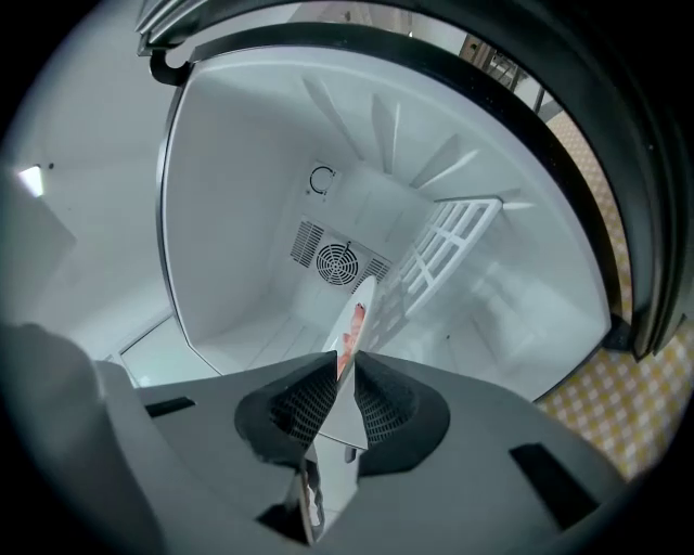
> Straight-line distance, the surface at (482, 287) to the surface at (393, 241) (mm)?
178 millimetres
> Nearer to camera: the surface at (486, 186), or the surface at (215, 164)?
The surface at (486, 186)
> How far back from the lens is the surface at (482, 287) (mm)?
236 millimetres
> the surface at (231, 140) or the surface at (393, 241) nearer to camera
The surface at (231, 140)
